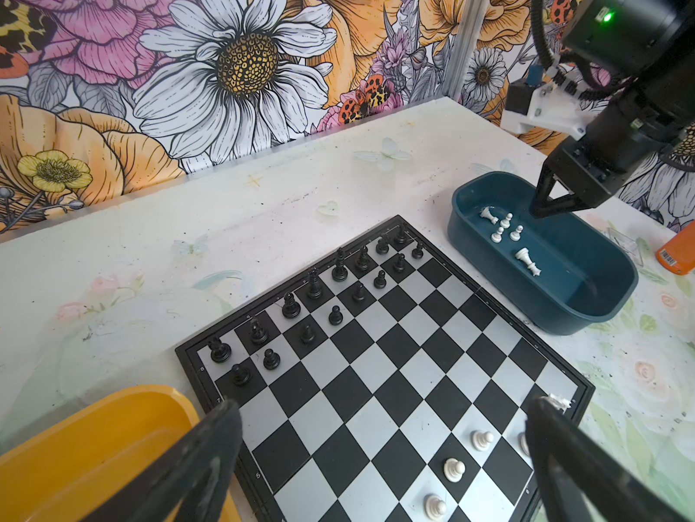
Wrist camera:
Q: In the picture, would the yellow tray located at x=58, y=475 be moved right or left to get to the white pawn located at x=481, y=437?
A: right
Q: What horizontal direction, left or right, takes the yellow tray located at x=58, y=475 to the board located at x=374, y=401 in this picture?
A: right
